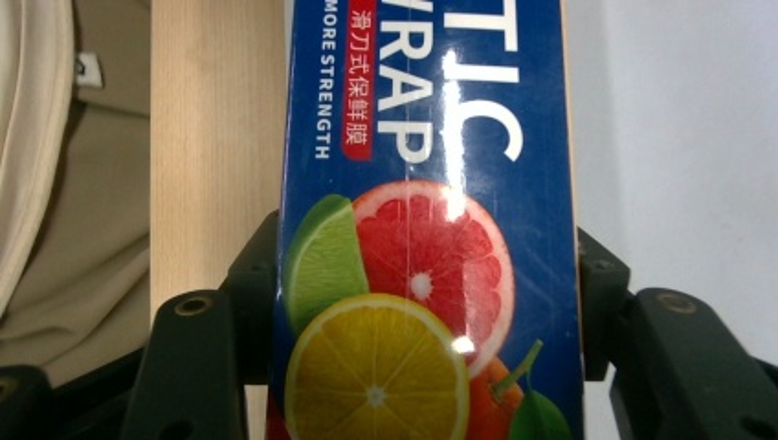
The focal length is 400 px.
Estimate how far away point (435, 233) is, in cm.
6.9
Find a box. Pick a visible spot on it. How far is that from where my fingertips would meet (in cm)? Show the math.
Where the fingertips would meet: pixel (419, 242), depth: about 11.2 cm
Box: pixel (428, 340), depth: about 6.7 cm
Ahead = object depth - fingertip depth = 6.7 - 11.2 = -4.5 cm
Right of the fingertips: about -0.2 cm
Down from the fingertips: about 1.4 cm
Distance = sqrt(ahead^2 + right^2 + down^2) = sqrt((-4.5)^2 + (-0.2)^2 + 1.4^2) = 4.7 cm
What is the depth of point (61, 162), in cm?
18.6
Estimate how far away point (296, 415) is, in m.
0.07
